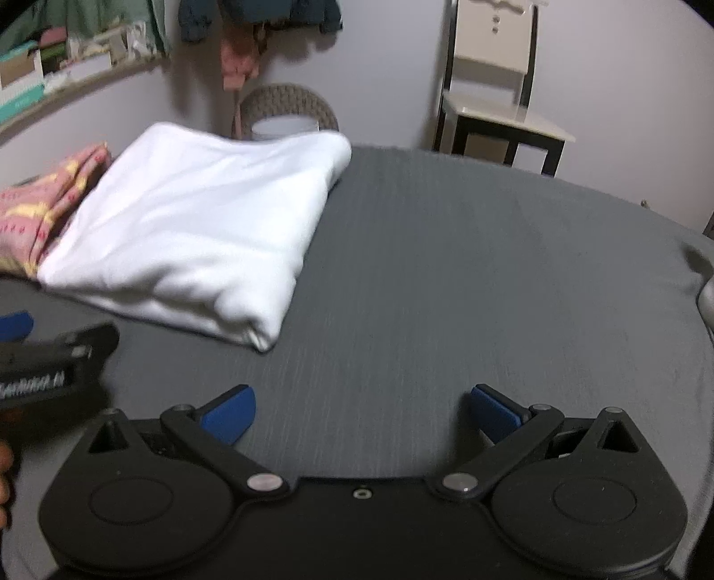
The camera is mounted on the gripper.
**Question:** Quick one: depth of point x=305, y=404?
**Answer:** 141 mm

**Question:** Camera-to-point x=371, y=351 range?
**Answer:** 162 mm

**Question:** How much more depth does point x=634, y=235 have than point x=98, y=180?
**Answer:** 58 mm

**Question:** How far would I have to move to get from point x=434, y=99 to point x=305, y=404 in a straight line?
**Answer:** 1442 mm

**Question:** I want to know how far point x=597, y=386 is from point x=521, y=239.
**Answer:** 132 mm

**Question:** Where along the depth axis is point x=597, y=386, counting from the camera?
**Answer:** 150 mm

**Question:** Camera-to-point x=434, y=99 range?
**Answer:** 1187 mm

